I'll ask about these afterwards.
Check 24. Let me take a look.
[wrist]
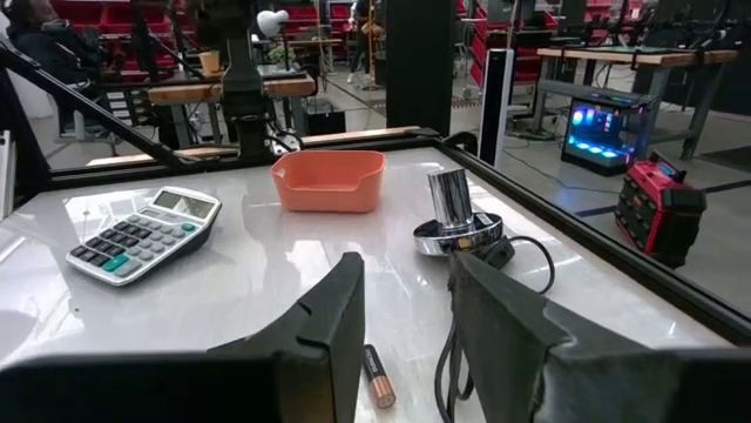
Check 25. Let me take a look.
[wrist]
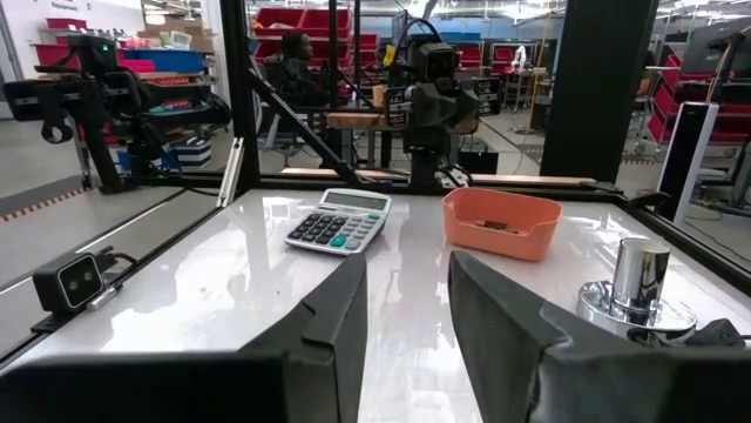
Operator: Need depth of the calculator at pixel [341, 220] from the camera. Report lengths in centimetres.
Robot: 58.3 centimeters
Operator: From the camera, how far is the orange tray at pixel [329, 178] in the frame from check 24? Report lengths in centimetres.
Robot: 60.2 centimeters
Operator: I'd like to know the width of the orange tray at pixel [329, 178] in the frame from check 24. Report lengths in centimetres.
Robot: 14.7 centimeters
